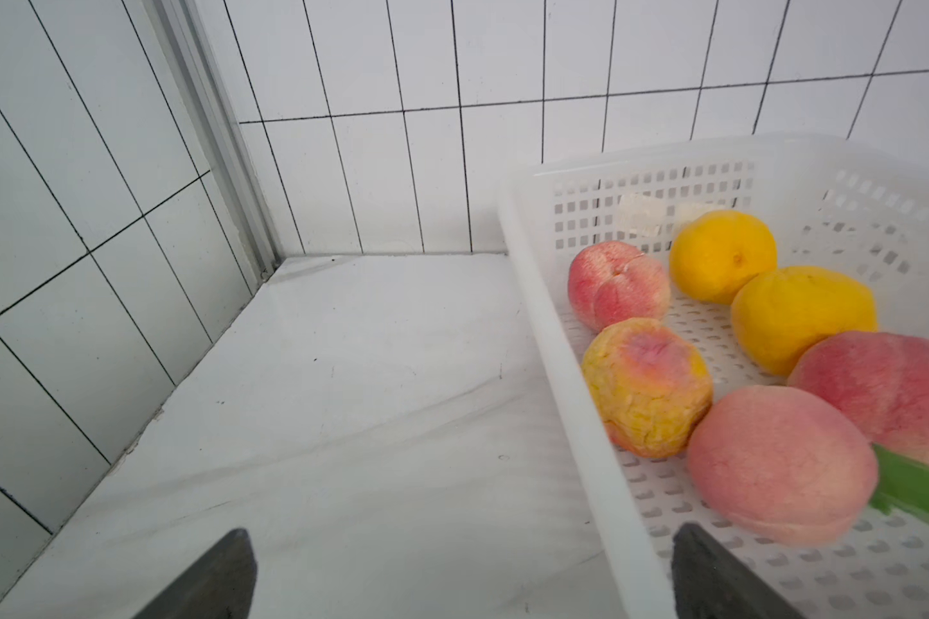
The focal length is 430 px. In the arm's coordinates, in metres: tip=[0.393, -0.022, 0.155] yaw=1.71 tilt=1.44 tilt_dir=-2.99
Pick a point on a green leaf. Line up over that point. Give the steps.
Green leaf: at (915, 491)
Where the gripper would land: below the image
Error right in the image ≈ 0.181 m
Error up in the image ≈ 0.052 m
Image right, in the arm's axes = (cos(yaw), sin(yaw)) = (cos(1.71), sin(1.71)) = (-0.139, 0.990)
Image up, in the arm's axes = (-sin(yaw), cos(yaw)) = (-0.990, -0.139)
Move = error right · image right + error up · image up = 0.181 · (-0.139, 0.990) + 0.052 · (-0.990, -0.139) = (-0.077, 0.172) m
Goal = tip + move = (0.393, -0.022) + (-0.077, 0.172) = (0.316, 0.150) m
Distance to move = √((-0.077)² + 0.172²) = 0.188 m
Already lined up (within 0.02 m)? 0.188 ≥ 0.02, so no
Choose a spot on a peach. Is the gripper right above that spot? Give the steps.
Peach: at (782, 464)
Where the gripper would land: below the image
Error right in the image ≈ 0.133 m
Error up in the image ≈ 0.061 m
Image right, in the arm's axes = (cos(yaw), sin(yaw)) = (cos(1.71), sin(1.71)) = (-0.139, 0.990)
Image up, in the arm's axes = (-sin(yaw), cos(yaw)) = (-0.990, -0.139)
Move = error right · image right + error up · image up = 0.133 · (-0.139, 0.990) + 0.061 · (-0.990, -0.139) = (-0.079, 0.123) m
Goal = tip + move = (0.393, -0.022) + (-0.079, 0.123) = (0.314, 0.101) m
Distance to move = √((-0.079)² + 0.123²) = 0.146 m
Lined up (within 0.02 m)? 0.146 ≥ 0.02, so no
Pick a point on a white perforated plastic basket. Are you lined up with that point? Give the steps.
White perforated plastic basket: at (928, 600)
Where the gripper would land: below the image
Error right in the image ≈ 0.197 m
Error up in the image ≈ 0.034 m
Image right, in the arm's axes = (cos(yaw), sin(yaw)) = (cos(1.71), sin(1.71)) = (-0.139, 0.990)
Image up, in the arm's axes = (-sin(yaw), cos(yaw)) = (-0.990, -0.139)
Move = error right · image right + error up · image up = 0.197 · (-0.139, 0.990) + 0.034 · (-0.990, -0.139) = (-0.061, 0.190) m
Goal = tip + move = (0.393, -0.022) + (-0.061, 0.190) = (0.332, 0.168) m
Distance to move = √((-0.061)² + 0.190²) = 0.200 m
Lined up (within 0.02 m)? 0.200 ≥ 0.02, so no
